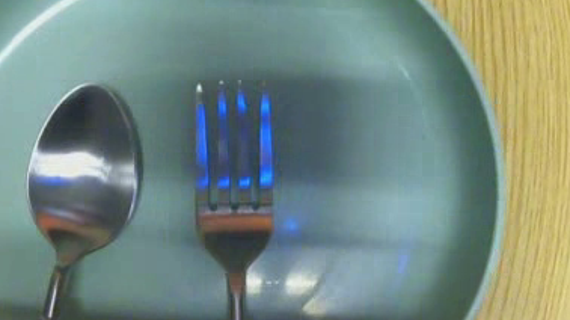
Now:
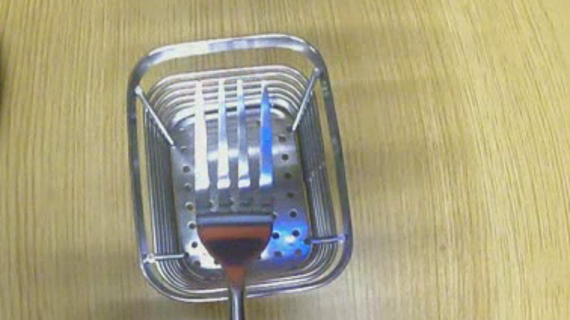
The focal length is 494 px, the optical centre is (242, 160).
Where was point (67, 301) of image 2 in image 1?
out of view
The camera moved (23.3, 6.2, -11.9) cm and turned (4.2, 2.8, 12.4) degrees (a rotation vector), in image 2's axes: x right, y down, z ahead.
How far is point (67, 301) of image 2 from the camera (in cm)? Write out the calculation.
Match in image 1: out of view, so can't triangulate
Estimated depth ~ 26.9 cm
